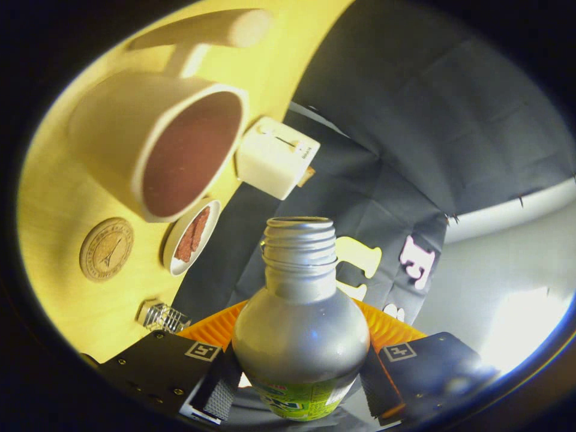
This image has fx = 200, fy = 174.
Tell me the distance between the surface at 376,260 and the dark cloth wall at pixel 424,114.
81.6cm
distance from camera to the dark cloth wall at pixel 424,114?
57.4cm
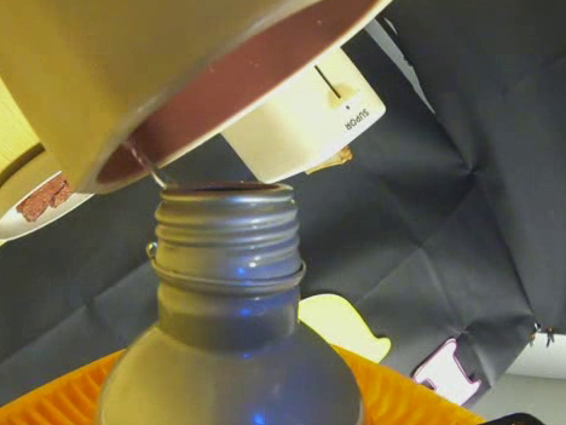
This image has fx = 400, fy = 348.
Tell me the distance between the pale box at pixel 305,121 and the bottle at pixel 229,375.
34.4cm
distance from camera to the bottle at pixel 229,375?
7.5cm
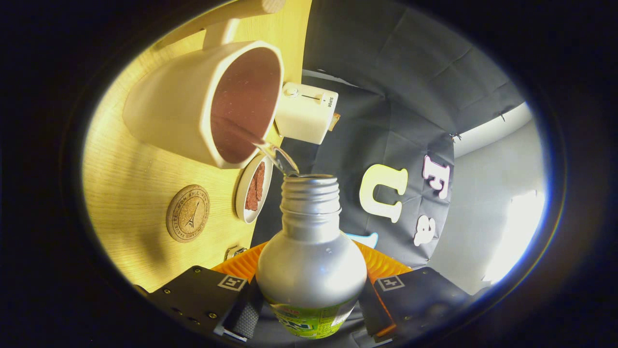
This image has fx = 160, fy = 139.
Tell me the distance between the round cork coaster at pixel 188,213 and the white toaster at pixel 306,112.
34.1cm
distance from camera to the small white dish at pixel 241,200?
27.8cm
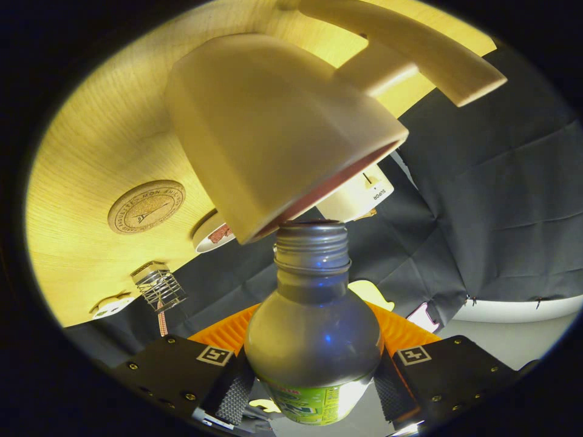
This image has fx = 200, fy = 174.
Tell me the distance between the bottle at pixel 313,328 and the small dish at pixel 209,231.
25.7cm
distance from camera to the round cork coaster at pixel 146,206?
14.4cm
